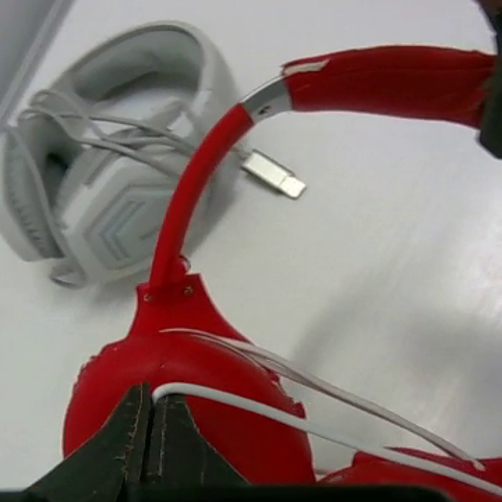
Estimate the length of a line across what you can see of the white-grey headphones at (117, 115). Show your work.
True span ≈ 20.2 cm
Opposite edges: (41, 258), (168, 22)
Span in pixels = √((168 - 41)² + (258 - 22)²) = 268 px
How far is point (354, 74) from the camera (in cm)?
15.6
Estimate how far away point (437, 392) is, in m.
0.322
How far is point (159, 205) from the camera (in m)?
0.360
